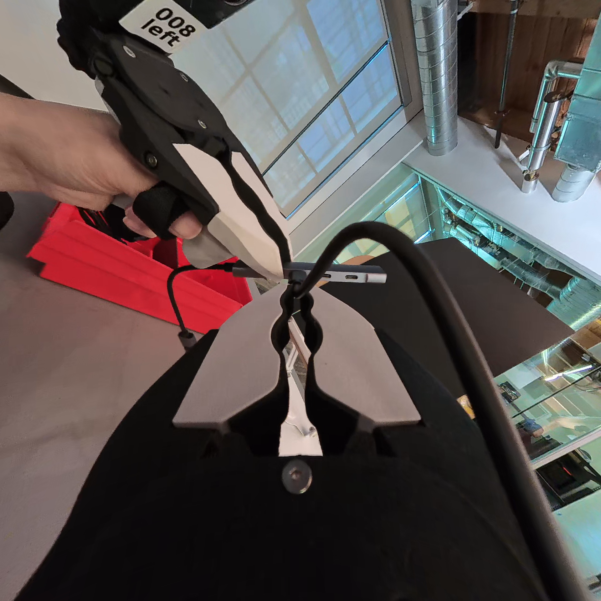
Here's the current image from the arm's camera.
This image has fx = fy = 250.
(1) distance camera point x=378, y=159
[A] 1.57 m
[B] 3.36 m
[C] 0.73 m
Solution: B
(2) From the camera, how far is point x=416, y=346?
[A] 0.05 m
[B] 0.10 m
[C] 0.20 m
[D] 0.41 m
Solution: D
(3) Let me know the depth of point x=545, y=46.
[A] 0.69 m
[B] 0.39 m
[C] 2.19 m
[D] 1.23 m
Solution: C
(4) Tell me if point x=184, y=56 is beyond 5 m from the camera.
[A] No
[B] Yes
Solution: A
